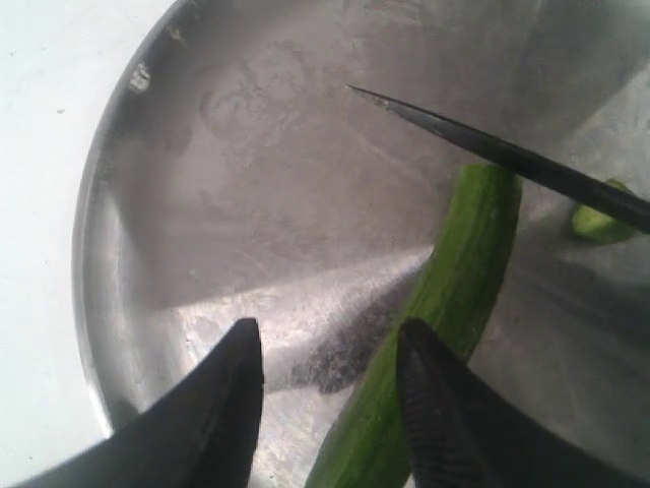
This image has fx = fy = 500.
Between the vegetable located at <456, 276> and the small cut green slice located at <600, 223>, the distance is 5.1 centimeters.
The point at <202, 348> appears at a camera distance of 17.3 centimeters.
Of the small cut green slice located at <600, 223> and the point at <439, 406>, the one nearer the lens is the point at <439, 406>.
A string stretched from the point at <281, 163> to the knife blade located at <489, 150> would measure 7.3 centimeters.
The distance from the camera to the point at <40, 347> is 18.1 centimeters.
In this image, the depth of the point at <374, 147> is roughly 18.0 centimeters.
